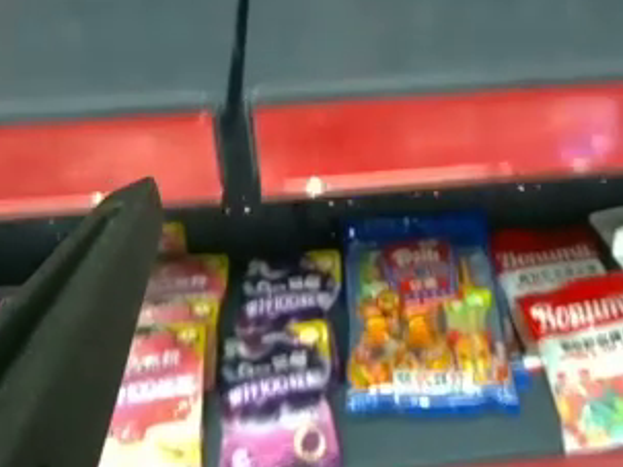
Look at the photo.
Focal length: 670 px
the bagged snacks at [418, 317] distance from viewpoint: 671 mm
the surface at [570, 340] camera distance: 637 mm
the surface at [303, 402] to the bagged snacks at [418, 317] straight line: 140 mm
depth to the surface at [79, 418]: 96 mm
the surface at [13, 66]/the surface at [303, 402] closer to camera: the surface at [13, 66]
